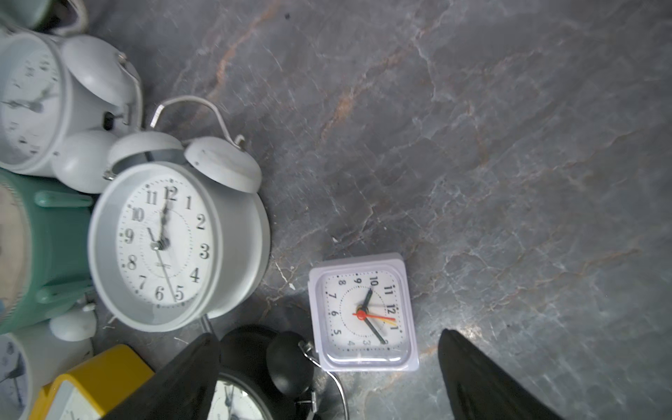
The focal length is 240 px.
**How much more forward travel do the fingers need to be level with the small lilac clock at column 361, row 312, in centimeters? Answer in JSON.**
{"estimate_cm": 3.8}

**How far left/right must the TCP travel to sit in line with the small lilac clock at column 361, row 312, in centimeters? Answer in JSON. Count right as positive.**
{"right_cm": 1.9}

